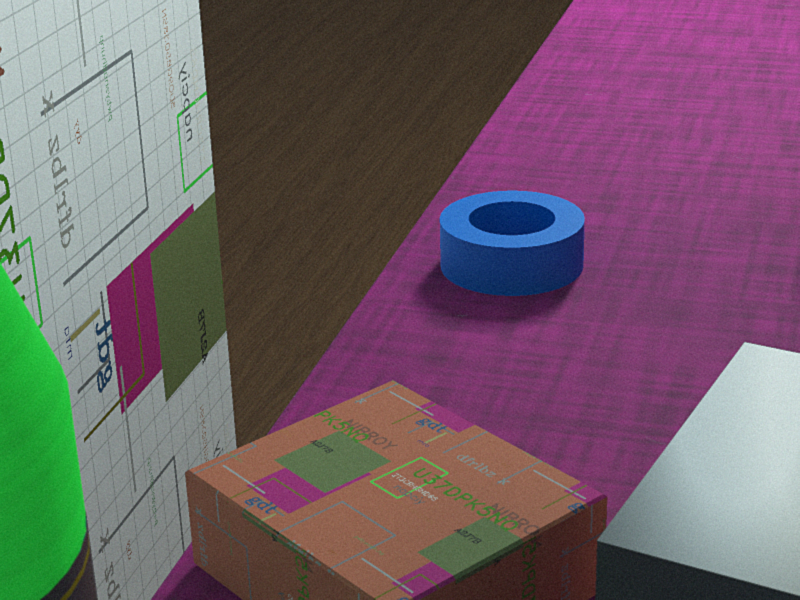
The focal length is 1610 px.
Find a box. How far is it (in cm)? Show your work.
Position in the image: (392, 511)
Endpoints: (187, 490), (596, 490)
Apparent size = 596 − 187 = 409 px
Actual size ≈ 10.6 cm
Depth = focal length × actual size ÷ apparent size = 1610 × 10.6 ÷ 409 = 41.7 cm
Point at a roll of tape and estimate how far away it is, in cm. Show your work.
Position in the image: (512, 255)
Endpoints: (440, 243), (583, 243)
Apparent size = 583 − 440 = 143 px
Actual size ≈ 5.2 cm
Depth = focal length × actual size ÷ apparent size = 1610 × 5.2 ÷ 143 = 58.5 cm
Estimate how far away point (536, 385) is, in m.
0.52
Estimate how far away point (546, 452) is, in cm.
48.1
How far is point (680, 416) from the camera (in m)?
0.50
